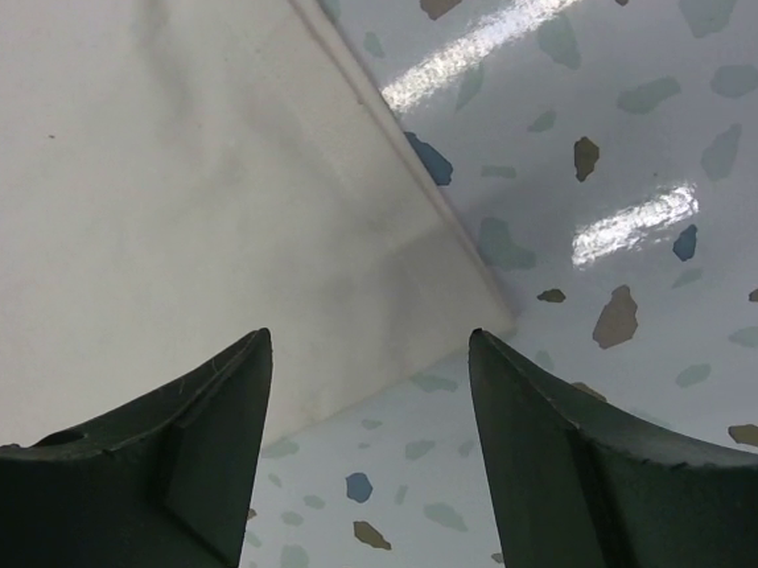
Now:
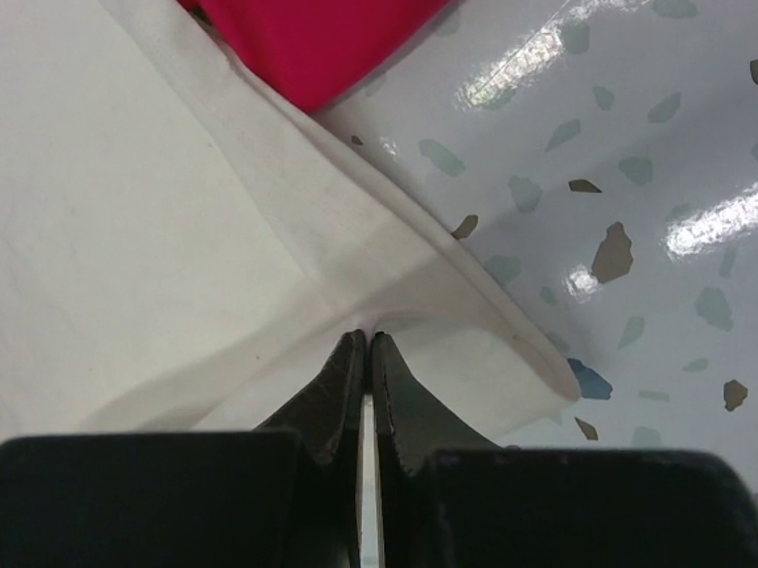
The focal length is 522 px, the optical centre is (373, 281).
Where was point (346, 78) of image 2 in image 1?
out of view
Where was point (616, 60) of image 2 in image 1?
out of view
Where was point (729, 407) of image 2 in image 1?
[581, 176]
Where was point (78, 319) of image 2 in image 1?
out of view
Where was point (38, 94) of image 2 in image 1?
out of view
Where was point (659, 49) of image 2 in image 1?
out of view
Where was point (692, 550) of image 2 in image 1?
on the gripper
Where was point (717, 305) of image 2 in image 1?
[562, 35]
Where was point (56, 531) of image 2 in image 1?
on the gripper
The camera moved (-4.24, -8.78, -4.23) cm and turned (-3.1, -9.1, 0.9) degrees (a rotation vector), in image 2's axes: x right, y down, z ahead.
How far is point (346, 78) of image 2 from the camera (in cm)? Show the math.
Match in image 1: out of view, so can't triangulate
Depth by eye ≈ 17.6 cm
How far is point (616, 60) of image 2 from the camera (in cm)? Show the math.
Match in image 1: out of view, so can't triangulate
Depth by eye ≈ 16.0 cm
